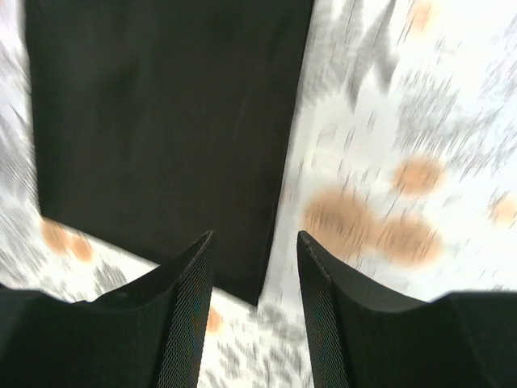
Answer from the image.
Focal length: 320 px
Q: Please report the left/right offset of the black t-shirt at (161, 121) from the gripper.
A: 2.8 inches left.
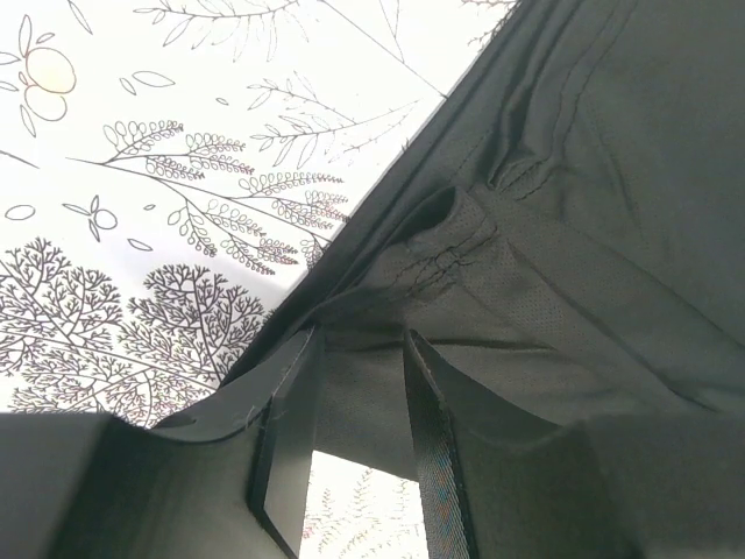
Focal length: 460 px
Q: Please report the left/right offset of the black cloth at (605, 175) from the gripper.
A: 3.0 inches right.
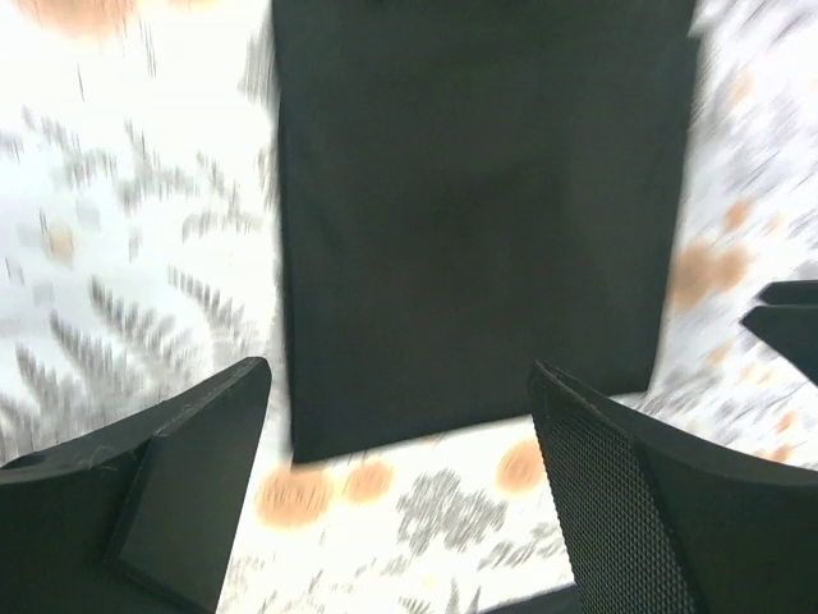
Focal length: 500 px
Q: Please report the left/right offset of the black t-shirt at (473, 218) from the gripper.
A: 1.5 inches right.
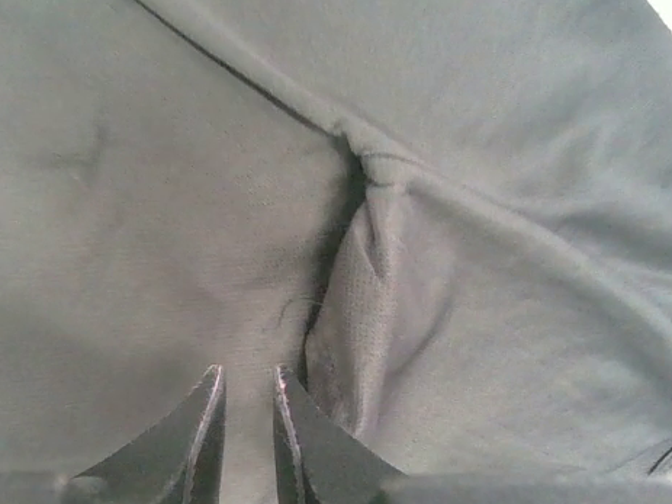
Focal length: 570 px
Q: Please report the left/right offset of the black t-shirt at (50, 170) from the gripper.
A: 2.3 inches left.
